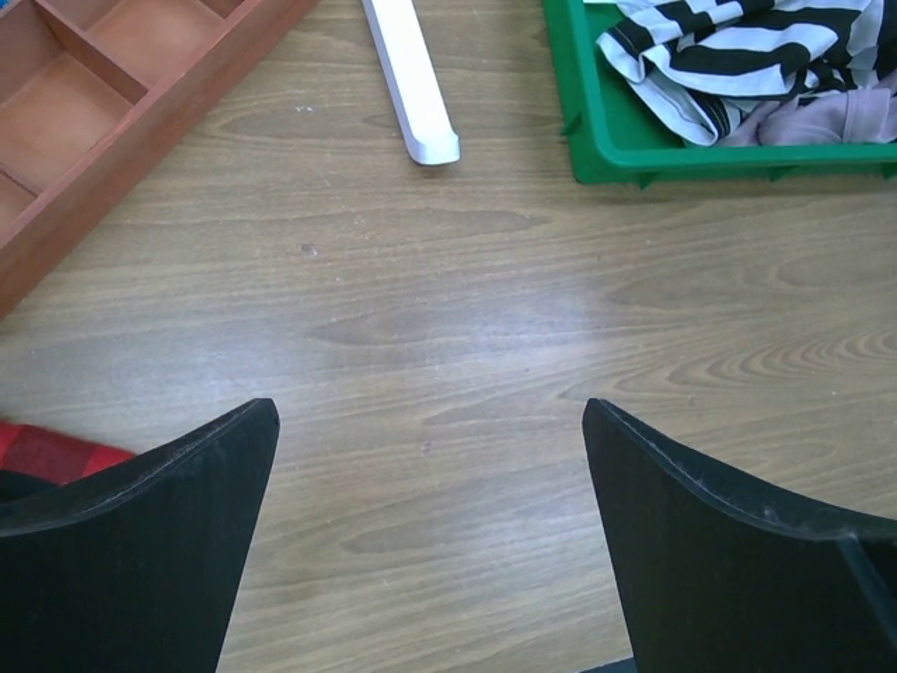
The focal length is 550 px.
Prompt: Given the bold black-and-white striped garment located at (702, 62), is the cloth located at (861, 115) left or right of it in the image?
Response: right

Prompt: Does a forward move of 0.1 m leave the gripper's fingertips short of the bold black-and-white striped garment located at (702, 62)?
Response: yep

